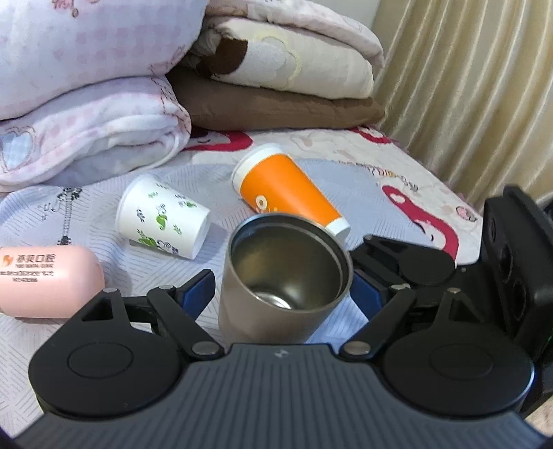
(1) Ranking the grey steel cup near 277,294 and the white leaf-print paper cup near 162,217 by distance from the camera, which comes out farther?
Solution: The white leaf-print paper cup.
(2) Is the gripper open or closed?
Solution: The gripper appears to be partly open, with its black fingers on either side of a cup.
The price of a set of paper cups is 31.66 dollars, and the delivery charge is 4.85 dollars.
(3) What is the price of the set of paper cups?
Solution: The price of the set of paper cups is 31.66 dollars.
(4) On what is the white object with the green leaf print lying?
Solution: The white object with the green leaf print is lying on a pale patterned fabric cover.
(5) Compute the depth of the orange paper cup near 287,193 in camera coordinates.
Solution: Roughly 27.2 cm.
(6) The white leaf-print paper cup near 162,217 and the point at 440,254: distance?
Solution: Roughly 22.7 cm.
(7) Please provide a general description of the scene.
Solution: The scene shows a surface covered with pale patterned fabric, with pillows or cushions stacked at the back and a beige curtain to the right. Several cup-like objects in different colours lie on the fabric. Black gripper parts appear in the foreground around a metallic-looking cup.
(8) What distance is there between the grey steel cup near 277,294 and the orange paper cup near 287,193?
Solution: Roughly 12.6 cm.
